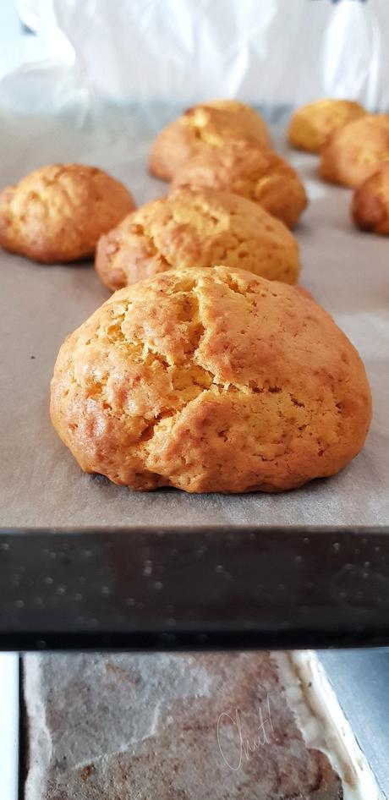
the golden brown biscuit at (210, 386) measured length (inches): 2.8
